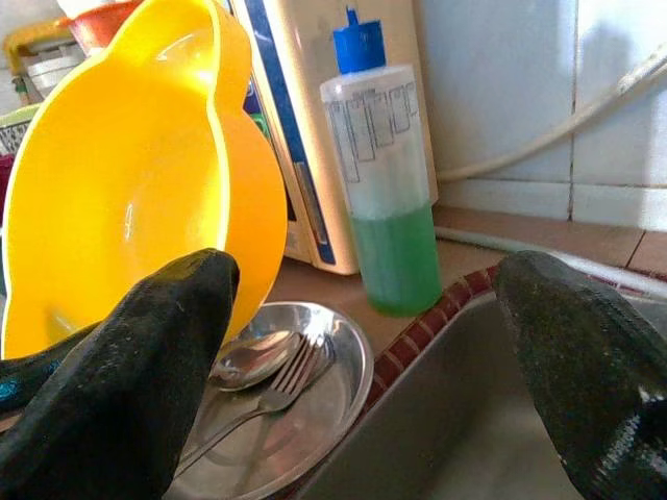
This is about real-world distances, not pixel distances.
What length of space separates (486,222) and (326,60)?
0.227 metres

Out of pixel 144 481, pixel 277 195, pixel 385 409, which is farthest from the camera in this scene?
pixel 385 409

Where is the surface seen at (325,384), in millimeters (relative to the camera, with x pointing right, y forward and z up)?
(-3, 271, -91)

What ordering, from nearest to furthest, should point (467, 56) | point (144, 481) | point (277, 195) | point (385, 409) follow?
point (144, 481) → point (277, 195) → point (385, 409) → point (467, 56)

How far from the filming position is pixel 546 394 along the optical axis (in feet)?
0.252

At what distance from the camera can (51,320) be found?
177 millimetres

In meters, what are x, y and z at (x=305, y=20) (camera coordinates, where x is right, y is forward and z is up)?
(-0.017, 0.280, 0.150)

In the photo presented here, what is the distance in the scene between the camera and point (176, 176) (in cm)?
19.7

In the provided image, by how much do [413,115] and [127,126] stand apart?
0.168 meters

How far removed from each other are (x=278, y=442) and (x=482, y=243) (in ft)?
0.801

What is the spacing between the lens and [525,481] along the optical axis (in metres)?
0.343

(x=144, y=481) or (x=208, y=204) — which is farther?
(x=208, y=204)

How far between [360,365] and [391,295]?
0.076m

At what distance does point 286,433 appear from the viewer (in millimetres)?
249

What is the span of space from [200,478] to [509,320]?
21.3cm

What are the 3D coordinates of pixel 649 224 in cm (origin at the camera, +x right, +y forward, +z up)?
(26.2, 34.1, 1.6)

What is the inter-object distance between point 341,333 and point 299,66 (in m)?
0.184

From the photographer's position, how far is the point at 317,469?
23.7 cm

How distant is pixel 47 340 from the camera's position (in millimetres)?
174

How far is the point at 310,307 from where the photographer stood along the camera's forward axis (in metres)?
0.314

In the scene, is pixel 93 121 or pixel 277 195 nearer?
pixel 277 195

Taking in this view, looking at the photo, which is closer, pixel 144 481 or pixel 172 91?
pixel 144 481

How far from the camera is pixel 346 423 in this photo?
21.3cm
